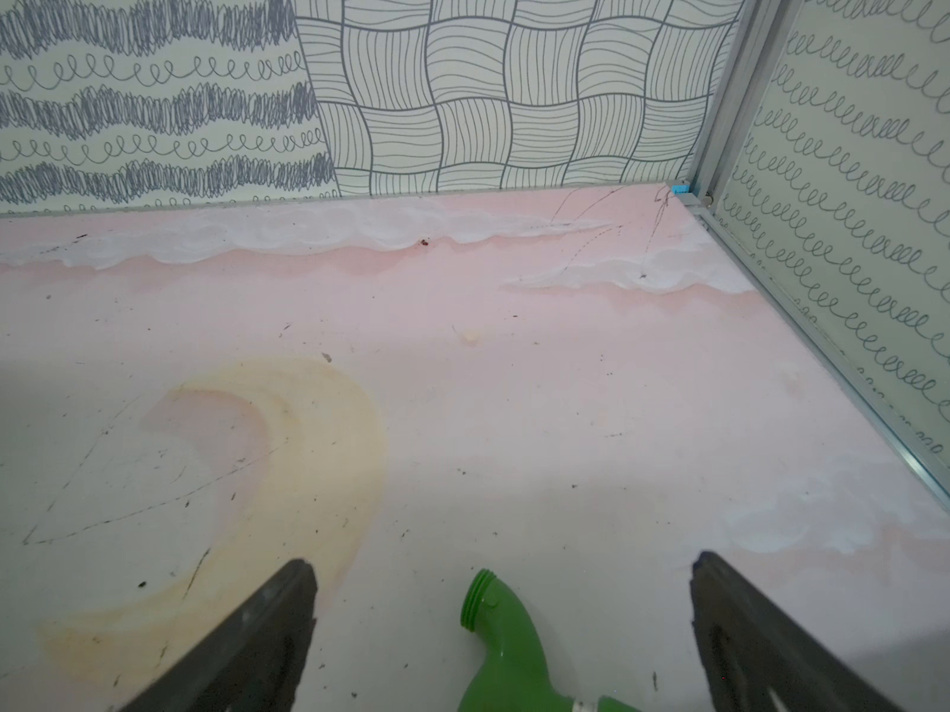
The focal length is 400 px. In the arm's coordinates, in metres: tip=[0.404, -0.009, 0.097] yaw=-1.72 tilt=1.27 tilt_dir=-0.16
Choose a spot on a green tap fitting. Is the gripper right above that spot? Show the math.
Green tap fitting: at (509, 686)
Where the gripper would land: (495, 643)
Error right in the picture ≈ 0.004 m
Error up in the picture ≈ -0.012 m
Picture right, in the arm's axes = (cos(yaw), sin(yaw)) = (cos(-1.72), sin(-1.72)) = (-0.149, -0.989)
Picture up, in the arm's axes = (-sin(yaw), cos(yaw)) = (0.989, -0.149)
Move = error right × picture right + error up × picture up = 0.004 × (-0.149, -0.989) + (-0.012) × (0.989, -0.149) = (-0.012, -0.002) m
Goal = tip + move = (0.404, -0.009) + (-0.012, -0.002) = (0.392, -0.011) m
Distance to move = √((-0.012)² + (-0.002)²) = 0.012 m
Lined up (within 0.02 m)? 0.012 < 0.02, so yes
